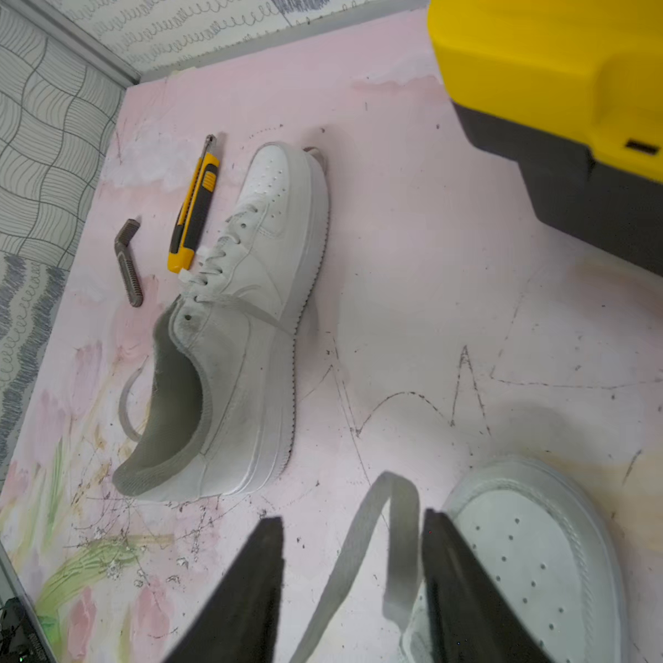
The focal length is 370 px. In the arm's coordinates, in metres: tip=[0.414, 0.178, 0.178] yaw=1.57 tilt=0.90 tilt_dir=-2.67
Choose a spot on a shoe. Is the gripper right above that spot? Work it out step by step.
Shoe: pixel (216, 438)
Where the gripper would land: (460, 494)
Error right in the picture ~ -0.153 m
Error up in the picture ~ 0.025 m
Picture right, in the arm's axes = (cos(yaw), sin(yaw)) = (cos(1.57), sin(1.57)) = (0.001, 1.000)
Picture up, in the arm's axes = (-sin(yaw), cos(yaw)) = (-1.000, 0.001)
Move = error right * picture right + error up * picture up = -0.153 * (0.001, 1.000) + 0.025 * (-1.000, 0.001) = (-0.025, -0.153) m
Target = tip + move = (0.414, 0.178) + (-0.025, -0.153) = (0.389, 0.025) m
Distance to move = sqrt((-0.025)**2 + (-0.153)**2) = 0.155 m
Lined up (within 0.02 m)? 0.155 >= 0.02, so no
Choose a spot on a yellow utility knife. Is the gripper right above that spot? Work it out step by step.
Yellow utility knife: pixel (205, 178)
Where the gripper would land: (460, 494)
Error right in the picture ~ -0.274 m
Error up in the picture ~ 0.296 m
Picture right, in the arm's axes = (cos(yaw), sin(yaw)) = (cos(1.57), sin(1.57)) = (0.001, 1.000)
Picture up, in the arm's axes = (-sin(yaw), cos(yaw)) = (-1.000, 0.001)
Move = error right * picture right + error up * picture up = -0.274 * (0.001, 1.000) + 0.296 * (-1.000, 0.001) = (-0.296, -0.274) m
Target = tip + move = (0.414, 0.178) + (-0.296, -0.274) = (0.118, -0.096) m
Distance to move = sqrt((-0.296)**2 + (-0.274)**2) = 0.403 m
Lined up (within 0.02 m)? 0.403 >= 0.02, so no
